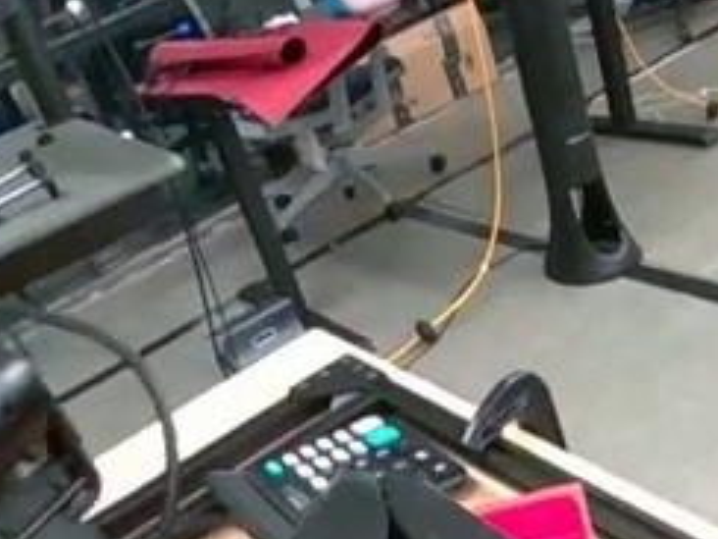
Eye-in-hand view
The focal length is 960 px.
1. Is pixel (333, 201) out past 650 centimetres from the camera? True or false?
False
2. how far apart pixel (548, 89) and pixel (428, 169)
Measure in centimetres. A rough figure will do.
117 centimetres
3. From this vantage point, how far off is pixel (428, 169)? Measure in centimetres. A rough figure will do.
363 centimetres
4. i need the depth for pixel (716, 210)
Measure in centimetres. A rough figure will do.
275 centimetres
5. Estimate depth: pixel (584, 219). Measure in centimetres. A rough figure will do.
265 centimetres
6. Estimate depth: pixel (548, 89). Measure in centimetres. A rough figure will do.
248 centimetres
